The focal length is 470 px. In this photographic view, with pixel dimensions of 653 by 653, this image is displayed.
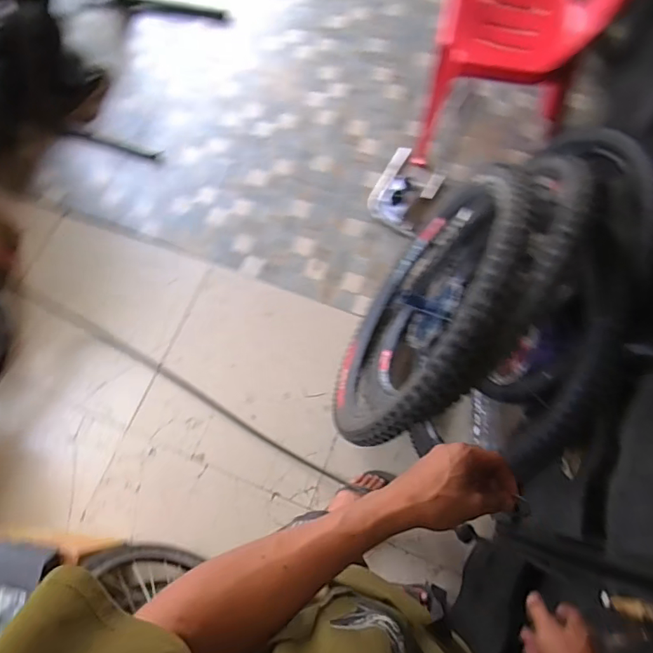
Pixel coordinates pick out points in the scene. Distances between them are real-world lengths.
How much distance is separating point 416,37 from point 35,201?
1.58m

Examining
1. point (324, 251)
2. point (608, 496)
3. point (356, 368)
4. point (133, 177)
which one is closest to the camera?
point (608, 496)

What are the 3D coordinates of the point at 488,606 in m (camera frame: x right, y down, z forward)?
(0.366, 0.632, 1.056)

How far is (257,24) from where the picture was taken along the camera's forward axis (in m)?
1.93

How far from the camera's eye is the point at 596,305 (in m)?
0.88

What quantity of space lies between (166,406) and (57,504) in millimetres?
409

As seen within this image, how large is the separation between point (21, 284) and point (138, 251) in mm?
390

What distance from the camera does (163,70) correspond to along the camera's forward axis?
6.227 feet

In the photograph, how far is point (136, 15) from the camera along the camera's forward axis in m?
2.02

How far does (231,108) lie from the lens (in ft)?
5.83

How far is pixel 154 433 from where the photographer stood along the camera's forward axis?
143.3 cm

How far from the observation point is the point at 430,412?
85.6 centimetres

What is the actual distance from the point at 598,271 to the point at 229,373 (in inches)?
40.70

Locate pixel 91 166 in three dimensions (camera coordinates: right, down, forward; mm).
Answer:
(-880, -599, 1757)

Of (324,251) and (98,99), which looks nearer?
(324,251)

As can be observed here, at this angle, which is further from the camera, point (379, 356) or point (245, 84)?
point (245, 84)

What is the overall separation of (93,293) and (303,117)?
1004 millimetres

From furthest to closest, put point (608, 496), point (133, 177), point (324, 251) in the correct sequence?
point (133, 177) > point (324, 251) > point (608, 496)

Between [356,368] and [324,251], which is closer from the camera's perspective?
[356,368]

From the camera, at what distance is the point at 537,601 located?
2.021ft

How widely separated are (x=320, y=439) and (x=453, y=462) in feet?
3.23

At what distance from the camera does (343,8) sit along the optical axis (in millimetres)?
1918

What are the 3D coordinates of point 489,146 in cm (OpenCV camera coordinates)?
(62.2, -68.8, 178.9)
